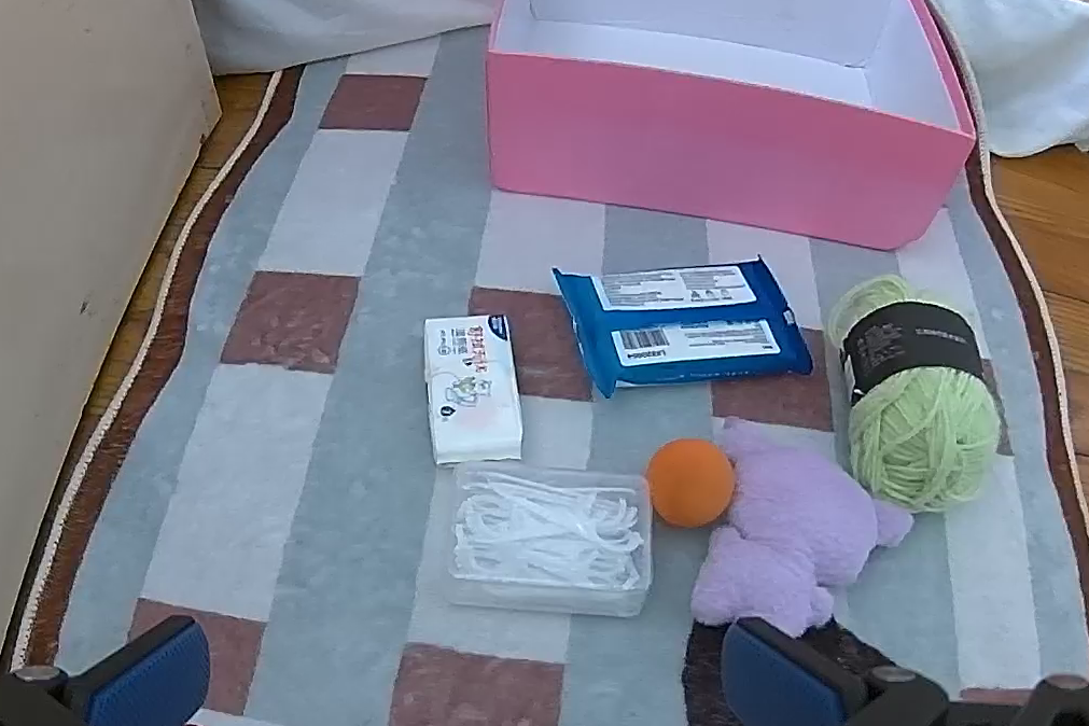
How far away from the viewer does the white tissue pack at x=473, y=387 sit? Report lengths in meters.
0.388 m

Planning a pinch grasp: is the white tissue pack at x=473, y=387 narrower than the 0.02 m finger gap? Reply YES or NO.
NO

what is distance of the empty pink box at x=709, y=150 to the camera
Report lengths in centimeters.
42.1 cm

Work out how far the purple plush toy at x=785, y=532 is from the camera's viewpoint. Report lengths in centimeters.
34.4 cm

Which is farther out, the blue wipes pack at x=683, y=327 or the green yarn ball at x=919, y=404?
the blue wipes pack

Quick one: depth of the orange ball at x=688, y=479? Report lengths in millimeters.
357 mm

